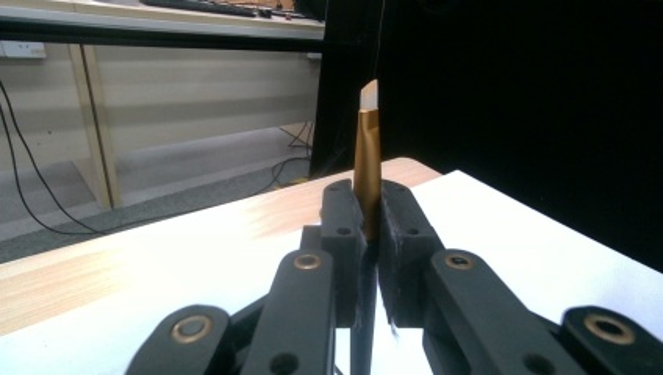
Camera distance of the surface at (552,233)?
The camera is 43.7 cm from the surface at (552,233).
The surface at (155,211) is further than the slim pen seen at (368,157) by how much?
The surface at (155,211) is farther by 132.3 cm.
Camera distance of the surface at (191,50)?
The depth is 129.0 cm.
Tell me the distance from the camera to the surface at (571,96).
Depth: 97.5 cm.
